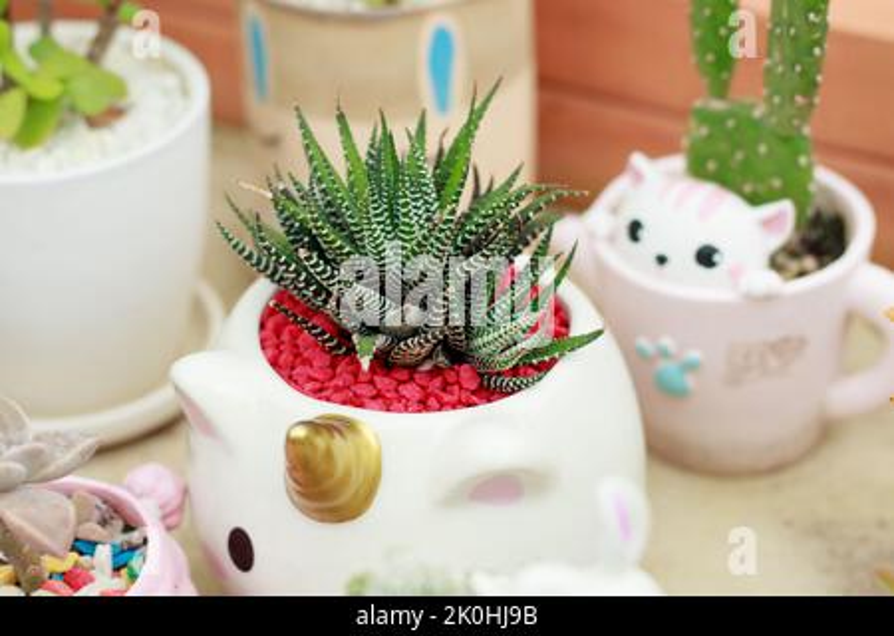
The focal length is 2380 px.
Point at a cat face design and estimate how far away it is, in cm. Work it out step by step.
Position in the image: (696, 229)
Opposite edges: (616, 213), (781, 245)
Size in pixels = √((781 − 616)² + (245 − 213)²) = 168 px
Real size ≈ 3.9 cm
Distance = focal length × real size / size in pixels = 2380 × 3.9 / 168 = 55.2 cm
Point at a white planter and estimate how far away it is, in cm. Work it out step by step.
Position in the image: (414, 468)
Opposite edges: (191, 476), (640, 460)
Size in pixels = √((640 − 191)² + (476 − 460)²) = 449 px
Real size ≈ 9.4 cm
Distance = focal length × real size / size in pixels = 2380 × 9.4 / 449 = 49.8 cm
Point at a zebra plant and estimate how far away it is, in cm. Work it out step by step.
Position in the image: (416, 253)
Opposite edges: (233, 205), (598, 332)
Size in pixels = √((598 − 233)² + (332 − 205)²) = 386 px
Real size ≈ 8.2 cm
Distance = focal length × real size / size in pixels = 2380 × 8.2 / 386 = 50.6 cm
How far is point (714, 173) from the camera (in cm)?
57.7
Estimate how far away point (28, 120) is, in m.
0.575
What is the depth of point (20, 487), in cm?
49.6
